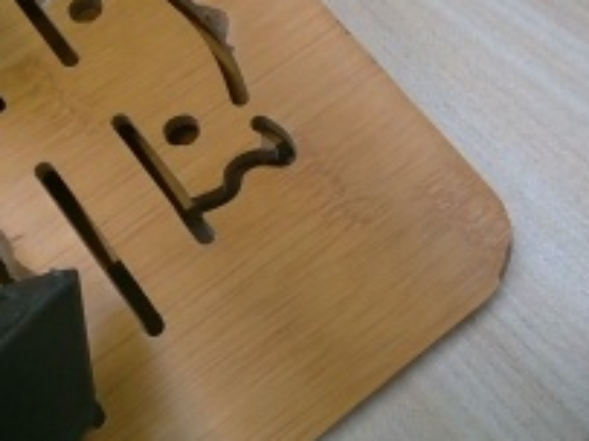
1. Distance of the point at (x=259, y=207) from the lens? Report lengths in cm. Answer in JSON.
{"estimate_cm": 10}
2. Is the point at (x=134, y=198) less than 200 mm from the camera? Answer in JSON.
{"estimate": true}
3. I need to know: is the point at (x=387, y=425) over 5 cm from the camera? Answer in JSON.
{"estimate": true}
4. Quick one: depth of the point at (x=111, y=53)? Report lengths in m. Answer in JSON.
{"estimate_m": 0.12}
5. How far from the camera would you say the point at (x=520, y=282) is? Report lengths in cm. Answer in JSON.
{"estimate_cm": 11}
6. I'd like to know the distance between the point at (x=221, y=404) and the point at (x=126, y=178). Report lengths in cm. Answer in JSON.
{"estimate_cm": 4}
